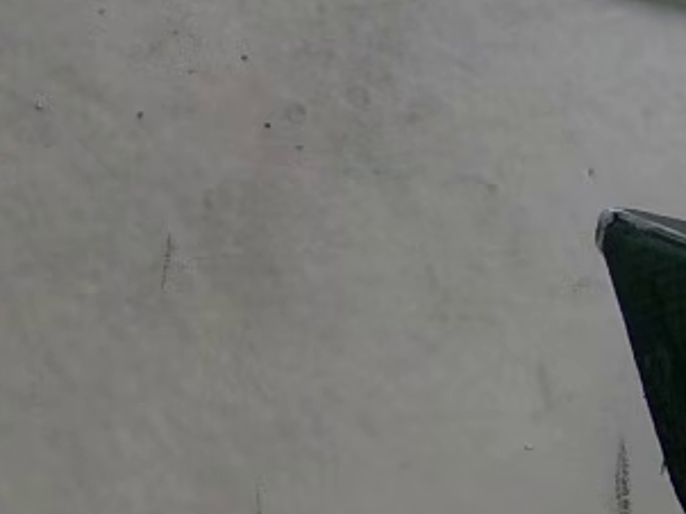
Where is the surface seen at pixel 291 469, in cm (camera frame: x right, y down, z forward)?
(-0.9, 3.7, 16.3)

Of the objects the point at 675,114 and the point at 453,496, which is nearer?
the point at 453,496

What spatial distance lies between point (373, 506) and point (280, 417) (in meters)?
0.02

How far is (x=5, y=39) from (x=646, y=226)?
0.14 meters

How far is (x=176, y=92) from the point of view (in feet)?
0.61

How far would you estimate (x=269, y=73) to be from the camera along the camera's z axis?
0.631ft

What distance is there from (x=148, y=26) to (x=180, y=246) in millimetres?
53

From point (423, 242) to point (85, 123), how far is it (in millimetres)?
73

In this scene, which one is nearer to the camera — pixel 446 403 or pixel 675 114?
pixel 446 403

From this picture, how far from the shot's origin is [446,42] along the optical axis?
20.6cm

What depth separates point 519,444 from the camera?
0.17m

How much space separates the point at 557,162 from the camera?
0.20 meters

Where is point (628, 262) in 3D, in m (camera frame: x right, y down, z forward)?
(0.029, 0.000, 0.102)

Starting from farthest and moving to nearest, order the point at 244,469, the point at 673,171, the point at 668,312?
1. the point at 673,171
2. the point at 244,469
3. the point at 668,312

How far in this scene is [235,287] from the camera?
0.565ft

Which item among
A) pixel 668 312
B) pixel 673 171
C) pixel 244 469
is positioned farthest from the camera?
pixel 673 171

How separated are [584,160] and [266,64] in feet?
0.23

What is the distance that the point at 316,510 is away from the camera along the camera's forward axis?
0.529ft

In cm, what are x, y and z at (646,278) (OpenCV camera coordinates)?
(3.0, 0.2, 9.8)

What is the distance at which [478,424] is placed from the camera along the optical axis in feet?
0.57

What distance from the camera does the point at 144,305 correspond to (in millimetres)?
167

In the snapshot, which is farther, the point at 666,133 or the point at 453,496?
the point at 666,133

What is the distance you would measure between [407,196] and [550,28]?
59mm
